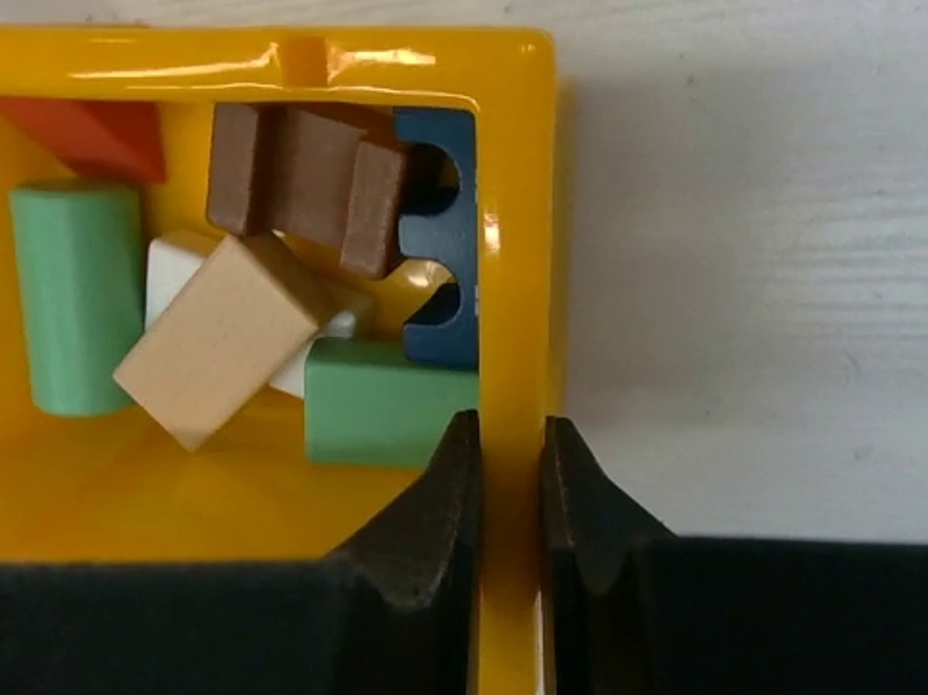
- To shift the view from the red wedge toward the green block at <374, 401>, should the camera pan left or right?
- Right
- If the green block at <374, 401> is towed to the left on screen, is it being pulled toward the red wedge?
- Yes
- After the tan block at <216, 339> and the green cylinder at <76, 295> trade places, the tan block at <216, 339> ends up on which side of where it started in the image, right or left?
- Left
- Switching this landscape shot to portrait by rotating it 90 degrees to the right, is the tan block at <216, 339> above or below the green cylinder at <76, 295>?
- Below
